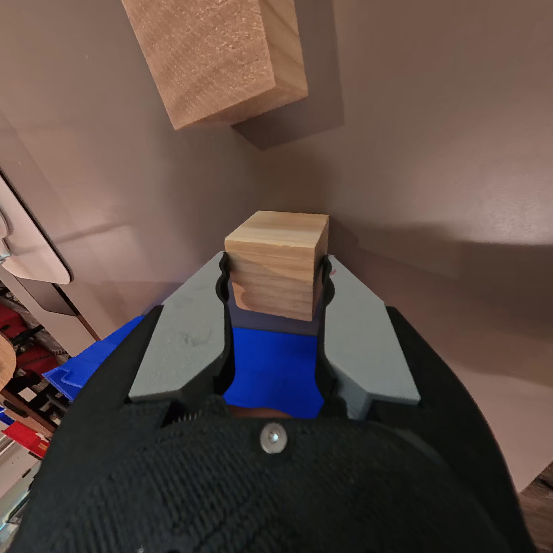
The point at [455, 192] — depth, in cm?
12.3 cm

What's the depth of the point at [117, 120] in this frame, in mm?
167 mm

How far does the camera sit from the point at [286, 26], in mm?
95 mm

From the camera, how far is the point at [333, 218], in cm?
15.3 cm

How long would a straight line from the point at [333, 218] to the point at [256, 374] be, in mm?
132 mm

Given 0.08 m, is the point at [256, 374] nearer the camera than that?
no

